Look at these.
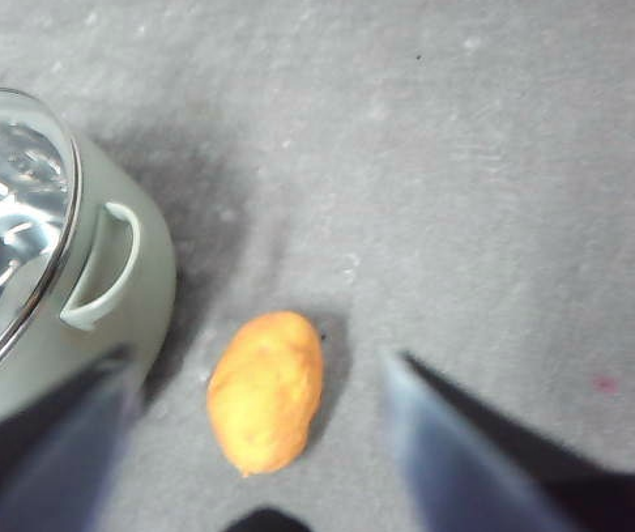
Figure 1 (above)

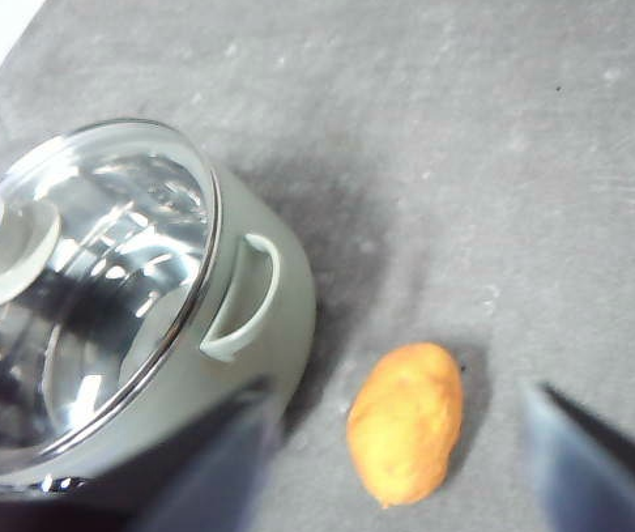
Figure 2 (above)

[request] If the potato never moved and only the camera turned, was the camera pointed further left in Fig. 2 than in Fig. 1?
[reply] Yes.
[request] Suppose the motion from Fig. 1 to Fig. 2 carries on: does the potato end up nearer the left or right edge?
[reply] Right.
